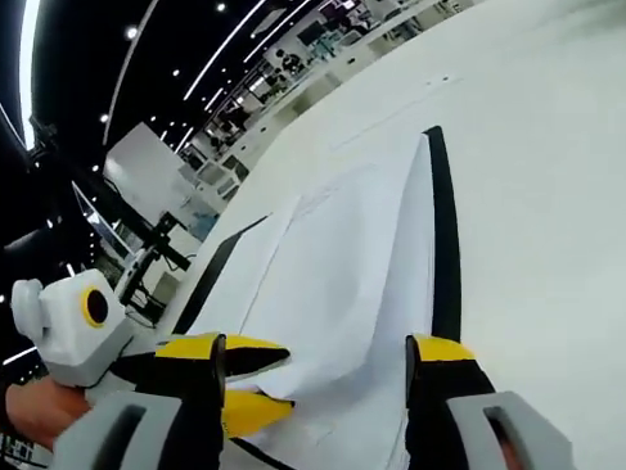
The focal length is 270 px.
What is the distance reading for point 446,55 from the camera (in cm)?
38.1

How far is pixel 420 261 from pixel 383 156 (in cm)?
16.5

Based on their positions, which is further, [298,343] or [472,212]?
[298,343]

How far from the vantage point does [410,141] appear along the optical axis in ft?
0.88

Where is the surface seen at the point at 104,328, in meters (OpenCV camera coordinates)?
(-0.141, 0.066, 0.138)

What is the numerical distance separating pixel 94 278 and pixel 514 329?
0.25 m

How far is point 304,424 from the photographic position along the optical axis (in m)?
0.13

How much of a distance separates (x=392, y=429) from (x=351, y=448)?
0.02 meters

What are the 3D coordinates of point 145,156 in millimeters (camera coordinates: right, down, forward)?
(-2938, -1359, 3992)

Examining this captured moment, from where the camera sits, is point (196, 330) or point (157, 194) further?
point (157, 194)

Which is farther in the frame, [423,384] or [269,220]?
[269,220]

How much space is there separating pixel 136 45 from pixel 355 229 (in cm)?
357.2

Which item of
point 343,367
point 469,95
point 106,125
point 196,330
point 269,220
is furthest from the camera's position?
point 106,125

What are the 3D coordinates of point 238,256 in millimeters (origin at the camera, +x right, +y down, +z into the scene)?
(-120, 35, 430)

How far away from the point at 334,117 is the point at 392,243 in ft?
1.67

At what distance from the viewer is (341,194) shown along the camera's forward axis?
295mm

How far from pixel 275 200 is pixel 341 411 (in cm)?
40.8

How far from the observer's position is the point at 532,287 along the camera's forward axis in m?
0.10

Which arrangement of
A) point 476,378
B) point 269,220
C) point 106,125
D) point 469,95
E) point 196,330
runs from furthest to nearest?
point 106,125, point 269,220, point 196,330, point 469,95, point 476,378

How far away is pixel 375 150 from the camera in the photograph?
32.9cm

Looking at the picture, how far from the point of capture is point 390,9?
2.92 metres

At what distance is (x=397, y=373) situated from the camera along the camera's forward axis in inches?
4.67

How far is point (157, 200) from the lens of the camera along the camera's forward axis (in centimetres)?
396.8
